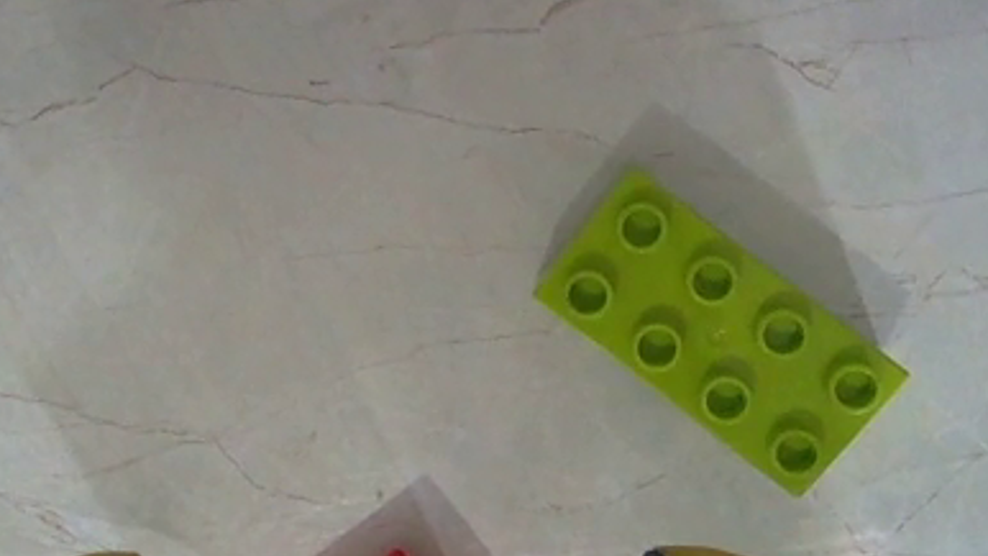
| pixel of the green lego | [723, 331] |
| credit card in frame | No. |
